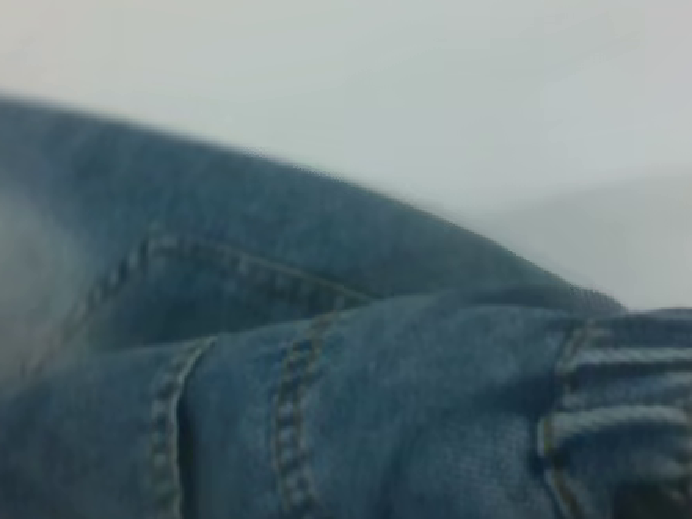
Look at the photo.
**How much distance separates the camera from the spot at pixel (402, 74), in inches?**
Approximately 12.5 inches

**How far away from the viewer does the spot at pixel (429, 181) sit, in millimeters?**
Approximately 299 millimeters

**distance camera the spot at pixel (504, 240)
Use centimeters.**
Approximately 28.2 centimeters

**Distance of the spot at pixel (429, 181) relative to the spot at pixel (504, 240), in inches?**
Approximately 1.3 inches

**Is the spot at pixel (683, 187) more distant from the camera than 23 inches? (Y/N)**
N

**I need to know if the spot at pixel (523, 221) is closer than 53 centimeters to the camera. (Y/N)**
Y

